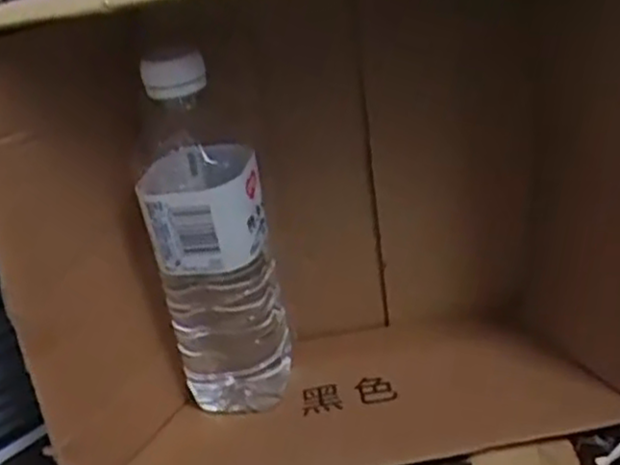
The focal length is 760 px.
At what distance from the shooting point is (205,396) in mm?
469

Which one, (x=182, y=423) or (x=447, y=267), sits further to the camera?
(x=447, y=267)

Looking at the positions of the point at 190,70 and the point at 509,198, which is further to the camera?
the point at 509,198

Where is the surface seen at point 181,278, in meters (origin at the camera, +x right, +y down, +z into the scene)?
(-0.070, 0.025, 0.415)

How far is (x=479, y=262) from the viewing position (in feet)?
1.793

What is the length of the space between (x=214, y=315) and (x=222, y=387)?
61mm

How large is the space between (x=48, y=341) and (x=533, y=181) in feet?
0.987

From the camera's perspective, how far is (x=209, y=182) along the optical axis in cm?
44.3

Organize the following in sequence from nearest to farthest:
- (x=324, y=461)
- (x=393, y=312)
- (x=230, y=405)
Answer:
(x=324, y=461) → (x=230, y=405) → (x=393, y=312)

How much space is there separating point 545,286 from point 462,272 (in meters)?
0.073

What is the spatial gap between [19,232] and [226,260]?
4.09 inches

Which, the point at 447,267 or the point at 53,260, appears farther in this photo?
the point at 447,267

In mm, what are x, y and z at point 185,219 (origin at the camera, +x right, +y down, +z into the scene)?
(-64, -7, 392)

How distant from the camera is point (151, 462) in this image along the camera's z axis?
425mm

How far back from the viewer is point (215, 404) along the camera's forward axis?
468 mm

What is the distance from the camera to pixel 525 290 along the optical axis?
0.582 meters

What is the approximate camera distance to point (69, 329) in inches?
15.31

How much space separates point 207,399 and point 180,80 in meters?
0.199

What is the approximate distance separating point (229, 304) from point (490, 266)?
21.5 cm

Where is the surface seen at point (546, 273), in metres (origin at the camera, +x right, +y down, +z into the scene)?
(0.178, 0.031, 0.572)

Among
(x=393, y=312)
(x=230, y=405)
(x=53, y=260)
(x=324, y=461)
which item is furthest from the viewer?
(x=393, y=312)

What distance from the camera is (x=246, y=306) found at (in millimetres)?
434

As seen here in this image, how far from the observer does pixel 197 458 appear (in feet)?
1.412
